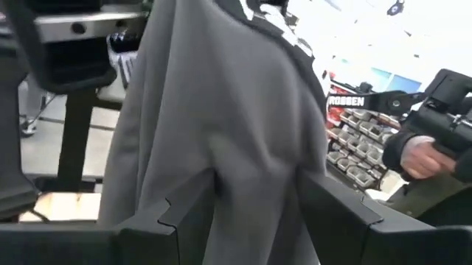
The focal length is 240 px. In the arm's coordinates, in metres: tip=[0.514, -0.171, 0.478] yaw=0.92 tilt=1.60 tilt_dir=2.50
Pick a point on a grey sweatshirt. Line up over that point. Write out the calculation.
Grey sweatshirt: pixel (214, 111)
Going straight down, the gripper lands at: (260, 176)
Error right in the picture ≈ -0.029 m
Error up in the picture ≈ -0.001 m
Picture right, in the arm's axes = (cos(yaw), sin(yaw)) = (cos(0.92), sin(0.92)) = (0.606, 0.796)
Picture up, in the arm's axes = (-sin(yaw), cos(yaw)) = (-0.796, 0.606)
Move = error right · picture right + error up · picture up = -0.029 · (0.606, 0.796) + (-0.001) · (-0.796, 0.606) = (-0.017, -0.024) m
New position = tip + move = (0.514, -0.171) + (-0.017, -0.024) = (0.497, -0.195) m
Length of the move = √((-0.017)² + (-0.024)²) = 0.029 m
Lined up before moving (within 0.02 m)? 0.029 ≥ 0.02, so no
